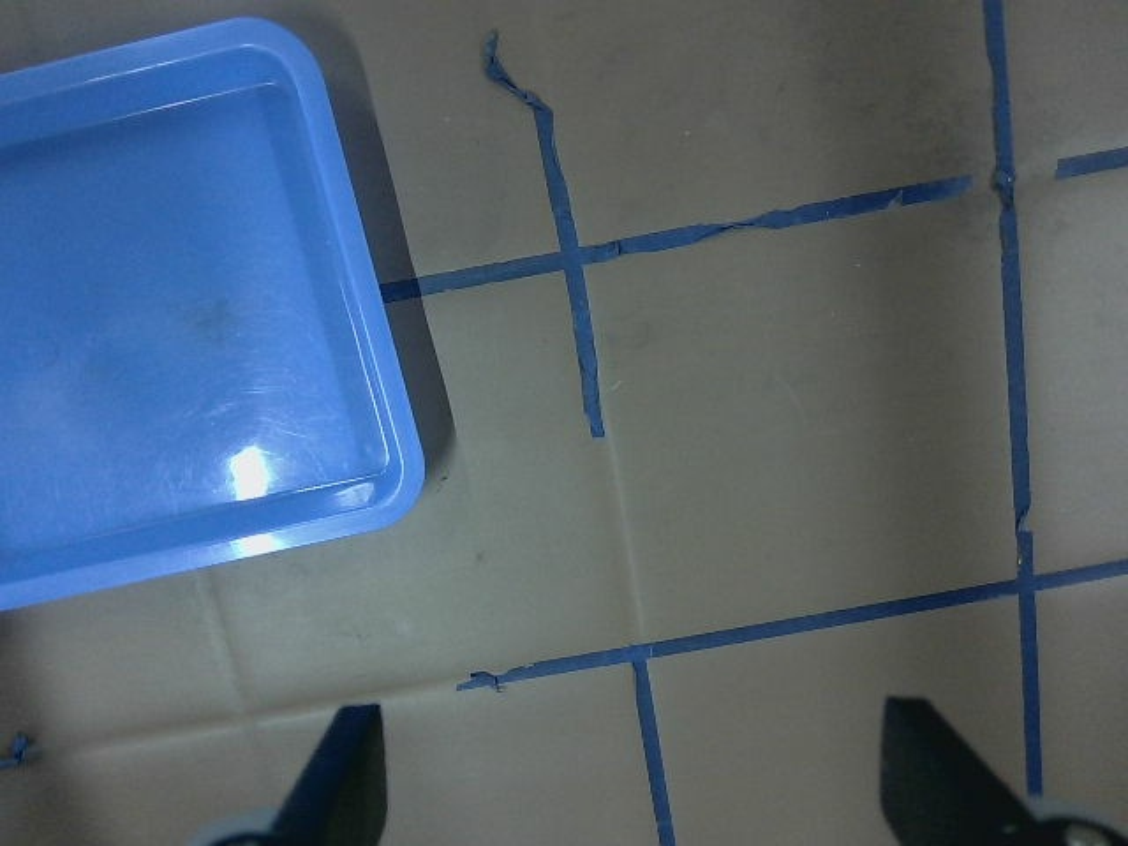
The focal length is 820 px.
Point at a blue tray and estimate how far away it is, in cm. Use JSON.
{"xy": [205, 400], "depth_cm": 45.9}
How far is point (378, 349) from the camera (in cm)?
42.2
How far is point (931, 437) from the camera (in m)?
0.47
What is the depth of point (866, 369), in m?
0.46
